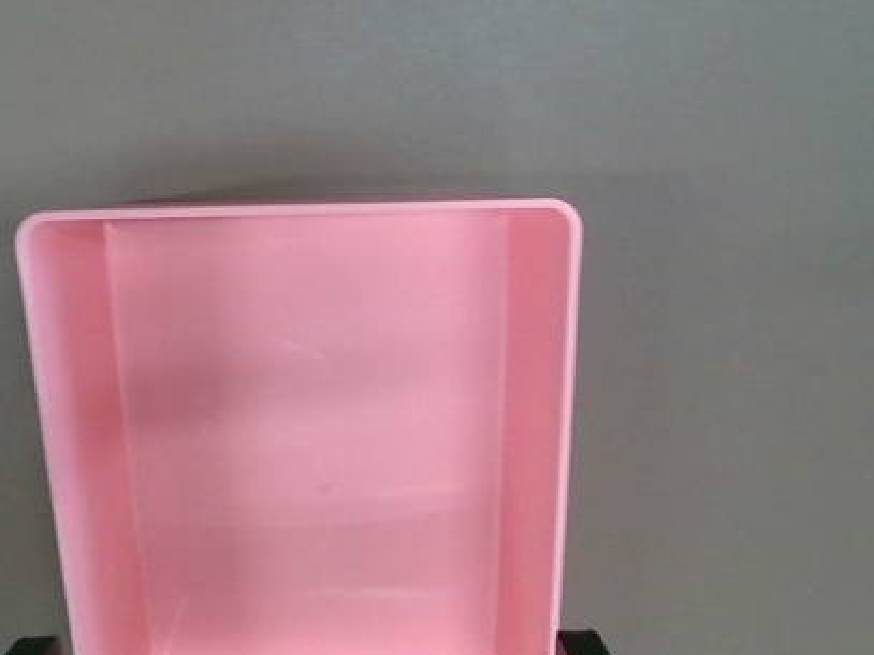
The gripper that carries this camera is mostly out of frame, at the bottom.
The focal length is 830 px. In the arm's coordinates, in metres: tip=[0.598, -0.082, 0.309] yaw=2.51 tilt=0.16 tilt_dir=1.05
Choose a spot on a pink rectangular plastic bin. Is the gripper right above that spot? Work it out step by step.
Pink rectangular plastic bin: pixel (306, 404)
Where the gripper would land: (330, 302)
Offset right in the image ~ -0.015 m
Offset up in the image ~ -0.059 m
Image right, in the arm's axes = (cos(yaw), sin(yaw)) = (cos(2.51), sin(2.51)) = (-0.807, 0.590)
Image up, in the arm's axes = (-sin(yaw), cos(yaw)) = (-0.590, -0.807)
Move = offset right * image right + offset up * image up = -0.015 * (-0.807, 0.590) + (-0.059) * (-0.590, -0.807) = (0.047, 0.039) m
Target = tip + move = (0.598, -0.082) + (0.047, 0.039) = (0.645, -0.043) m
Length of the move = sqrt(0.047**2 + 0.039**2) = 0.061 m
Lined up (within 0.02 m)? 0.061 >= 0.02, so no
